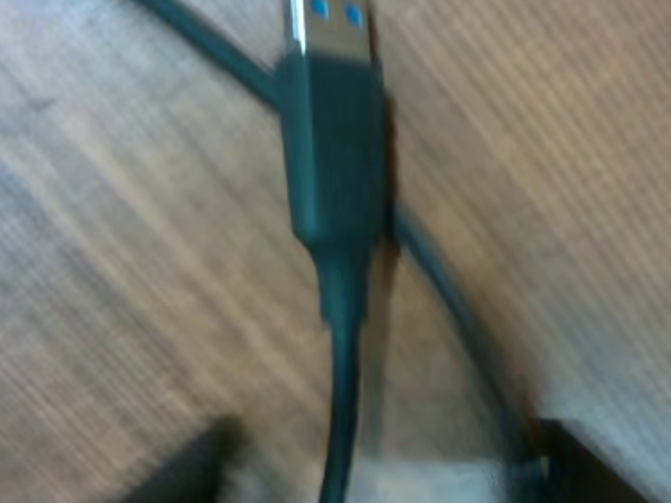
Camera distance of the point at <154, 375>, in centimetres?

Around 10.0 cm

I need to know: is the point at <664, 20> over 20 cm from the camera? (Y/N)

N

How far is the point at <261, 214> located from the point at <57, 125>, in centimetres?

Around 3.4 cm

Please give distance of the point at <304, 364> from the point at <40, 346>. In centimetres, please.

Around 4.3 cm

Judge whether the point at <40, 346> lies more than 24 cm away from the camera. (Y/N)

N

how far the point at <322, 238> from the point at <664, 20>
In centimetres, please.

Around 6.4 cm

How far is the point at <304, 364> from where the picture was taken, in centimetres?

Around 9.9 cm

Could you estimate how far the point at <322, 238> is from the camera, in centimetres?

Around 8.2 cm

